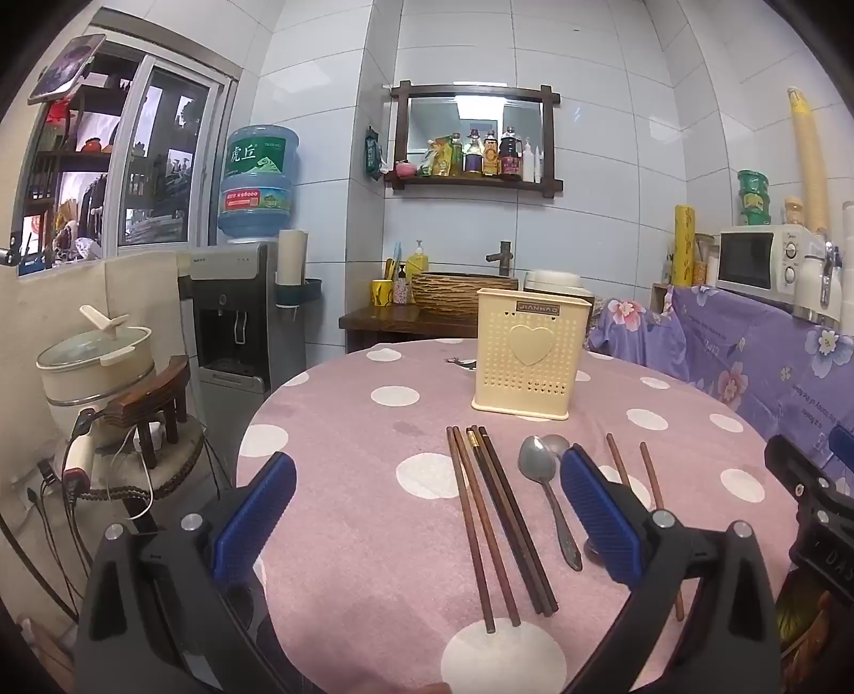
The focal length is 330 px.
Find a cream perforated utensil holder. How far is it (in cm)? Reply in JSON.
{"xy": [526, 355], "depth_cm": 39.5}
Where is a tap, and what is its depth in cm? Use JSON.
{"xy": [505, 259], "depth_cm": 128.5}
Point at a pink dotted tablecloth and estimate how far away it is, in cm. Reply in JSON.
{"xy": [347, 443], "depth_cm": 34.0}
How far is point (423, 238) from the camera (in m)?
1.398
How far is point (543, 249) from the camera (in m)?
1.326
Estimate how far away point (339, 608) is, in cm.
15.0
